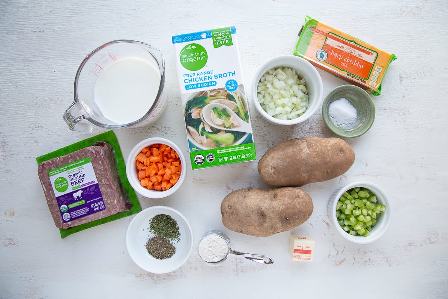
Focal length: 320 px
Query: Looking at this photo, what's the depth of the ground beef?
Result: 48.7 centimetres.
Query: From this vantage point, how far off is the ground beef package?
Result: 48.8 centimetres.
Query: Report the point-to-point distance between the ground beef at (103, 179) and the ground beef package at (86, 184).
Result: 2.7 centimetres.
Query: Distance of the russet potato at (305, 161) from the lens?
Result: 45.7 centimetres.
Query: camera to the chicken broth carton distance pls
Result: 44.2 centimetres.
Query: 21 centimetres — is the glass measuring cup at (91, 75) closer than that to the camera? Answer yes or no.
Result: No.
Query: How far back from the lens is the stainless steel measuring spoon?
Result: 49.8 centimetres.
